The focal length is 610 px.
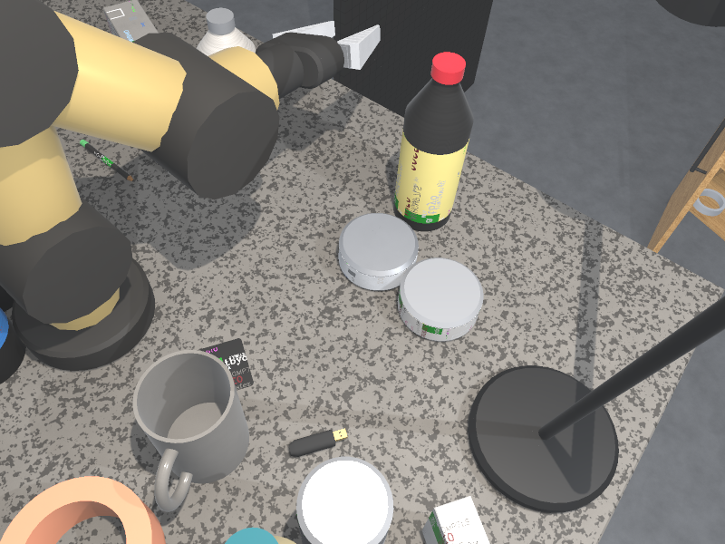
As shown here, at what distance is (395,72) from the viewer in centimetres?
168.9

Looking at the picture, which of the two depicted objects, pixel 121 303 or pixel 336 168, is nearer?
pixel 121 303

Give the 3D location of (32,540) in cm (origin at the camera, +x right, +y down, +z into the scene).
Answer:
(-25.2, 20.5, 46.9)

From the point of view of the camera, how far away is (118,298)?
1.959 ft

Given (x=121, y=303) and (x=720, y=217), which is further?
(x=720, y=217)

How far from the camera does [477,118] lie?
215.5cm

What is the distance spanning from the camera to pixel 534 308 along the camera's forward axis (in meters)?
0.653

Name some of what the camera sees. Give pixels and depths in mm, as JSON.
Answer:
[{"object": "pencil", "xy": [106, 160], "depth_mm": 739}, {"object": "can", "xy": [439, 298], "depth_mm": 614}, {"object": "plug", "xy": [316, 442], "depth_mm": 548}, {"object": "mug", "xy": [188, 411], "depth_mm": 569}]

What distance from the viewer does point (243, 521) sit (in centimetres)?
52.0

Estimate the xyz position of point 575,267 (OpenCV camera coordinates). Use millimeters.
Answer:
(238, -5, 686)

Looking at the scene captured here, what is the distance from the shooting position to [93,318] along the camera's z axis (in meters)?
0.574

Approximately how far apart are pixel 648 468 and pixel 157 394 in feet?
4.399

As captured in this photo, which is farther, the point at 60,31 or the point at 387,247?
the point at 387,247

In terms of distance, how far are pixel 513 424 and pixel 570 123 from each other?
5.996 feet

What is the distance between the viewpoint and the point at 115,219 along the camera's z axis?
69.7 centimetres

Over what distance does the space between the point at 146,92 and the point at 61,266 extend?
15.4cm

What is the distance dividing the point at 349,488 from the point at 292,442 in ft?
0.461

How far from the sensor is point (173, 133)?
0.460 meters
